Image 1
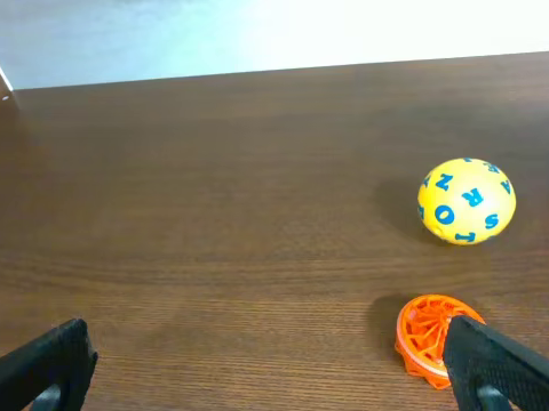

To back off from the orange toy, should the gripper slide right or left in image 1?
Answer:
Left
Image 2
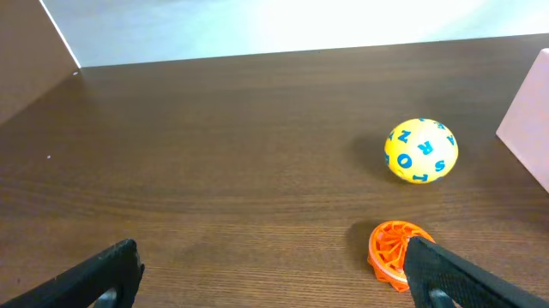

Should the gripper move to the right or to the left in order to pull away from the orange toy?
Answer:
Left
